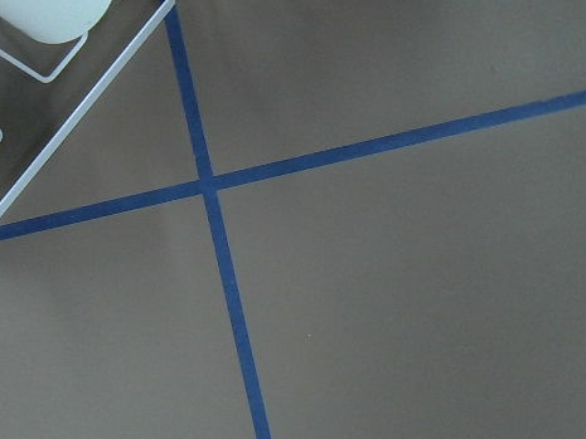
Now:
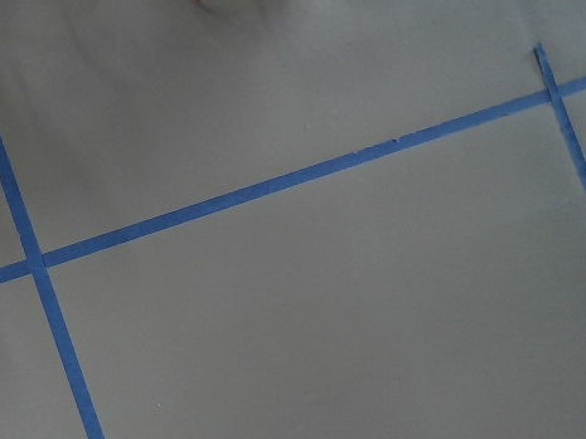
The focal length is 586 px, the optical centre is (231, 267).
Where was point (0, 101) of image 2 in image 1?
[190, 21]
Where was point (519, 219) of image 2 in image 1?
out of view
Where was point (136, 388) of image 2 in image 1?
[289, 315]
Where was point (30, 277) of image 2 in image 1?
[201, 197]
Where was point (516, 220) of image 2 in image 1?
out of view
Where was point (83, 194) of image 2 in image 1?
[259, 121]
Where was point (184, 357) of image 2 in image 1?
[339, 293]
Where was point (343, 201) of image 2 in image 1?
[525, 152]
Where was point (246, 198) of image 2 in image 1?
[421, 139]
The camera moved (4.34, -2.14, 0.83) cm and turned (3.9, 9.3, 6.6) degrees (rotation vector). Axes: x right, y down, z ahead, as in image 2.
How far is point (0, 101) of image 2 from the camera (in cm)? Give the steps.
Match in image 1: (190, 21)
Lens distortion: small
With the camera's turn undone = (190, 21) rotated by (-3.9, -9.3, -6.6) degrees = (69, 72)
Disparity in x = 69 - 0 = 69 px
Pixels from centre = 69 - 231 = -162 px
Depth = (focal length × move right - pixels from centre × move ahead) / disparity = (586 × 4.34 - (-162) × 0.83) / 69 = (2543.24 - (-134.46)) / 69 = 2677.7 / 69 = 38.8 cm
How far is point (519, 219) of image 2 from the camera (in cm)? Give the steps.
Match in image 1: out of view, so can't triangulate
Depth by eye ≈ 43.8 cm
